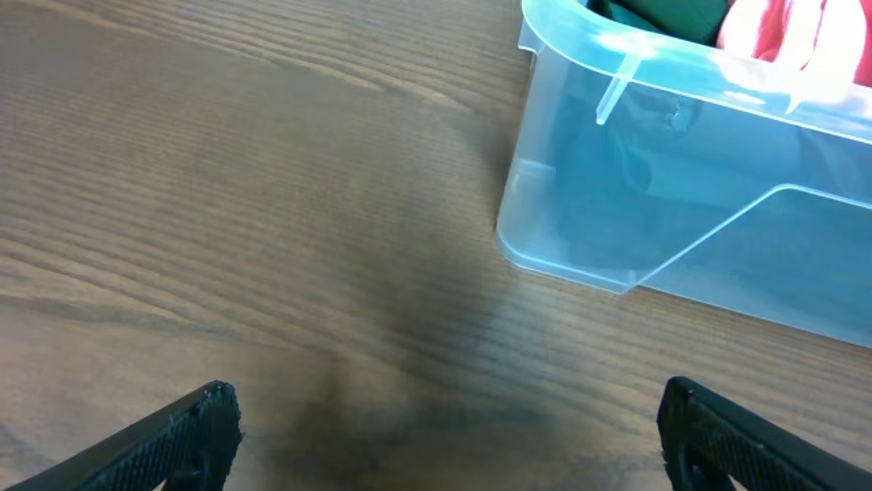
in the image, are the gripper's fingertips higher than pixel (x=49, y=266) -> No.
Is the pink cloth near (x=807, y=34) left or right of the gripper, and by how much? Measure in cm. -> Right: 13.2cm.
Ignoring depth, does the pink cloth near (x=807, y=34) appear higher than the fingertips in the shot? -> Yes.
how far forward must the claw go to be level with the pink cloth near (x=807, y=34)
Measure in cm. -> 10.3cm.
